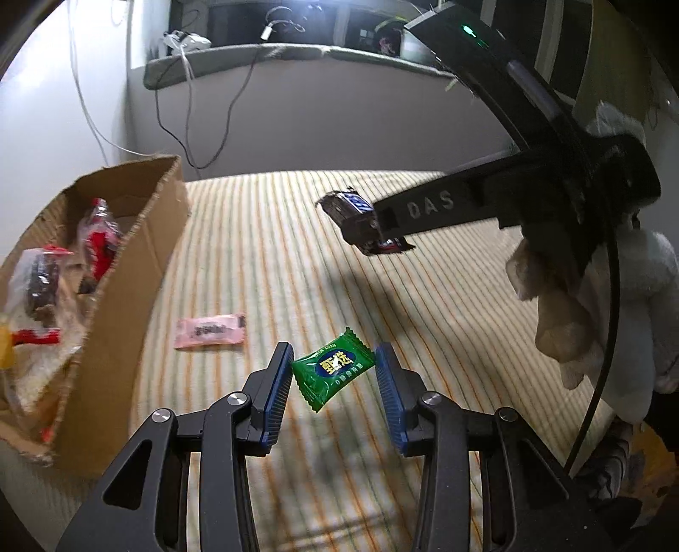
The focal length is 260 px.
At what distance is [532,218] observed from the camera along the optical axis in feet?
0.208

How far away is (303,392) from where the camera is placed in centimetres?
10.9

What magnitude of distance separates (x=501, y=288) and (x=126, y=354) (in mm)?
300

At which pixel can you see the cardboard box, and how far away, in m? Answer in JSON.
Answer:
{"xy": [123, 272], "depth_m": 0.111}

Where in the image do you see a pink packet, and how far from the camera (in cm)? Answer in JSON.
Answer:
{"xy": [211, 331], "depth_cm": 15.0}

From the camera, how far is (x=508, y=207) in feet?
0.220

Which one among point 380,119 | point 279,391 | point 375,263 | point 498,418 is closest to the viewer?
point 498,418

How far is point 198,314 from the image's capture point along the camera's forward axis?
16.1cm

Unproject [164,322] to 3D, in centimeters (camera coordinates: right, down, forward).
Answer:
(-11.6, 2.8, 15.1)

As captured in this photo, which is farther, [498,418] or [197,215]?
[197,215]

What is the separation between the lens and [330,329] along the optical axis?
0.552 ft

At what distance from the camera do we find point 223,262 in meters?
0.194

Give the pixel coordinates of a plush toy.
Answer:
(603,306)

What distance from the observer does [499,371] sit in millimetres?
156

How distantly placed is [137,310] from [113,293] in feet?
0.107

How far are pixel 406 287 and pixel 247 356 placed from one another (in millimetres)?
130

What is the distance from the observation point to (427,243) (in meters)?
0.247

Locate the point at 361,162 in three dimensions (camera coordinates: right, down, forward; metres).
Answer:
(0.076, -0.334, 0.674)

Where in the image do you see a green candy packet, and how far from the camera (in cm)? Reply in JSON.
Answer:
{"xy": [333, 367], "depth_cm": 11.3}

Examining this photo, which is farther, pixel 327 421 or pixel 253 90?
pixel 253 90

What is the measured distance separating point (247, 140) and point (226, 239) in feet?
1.533
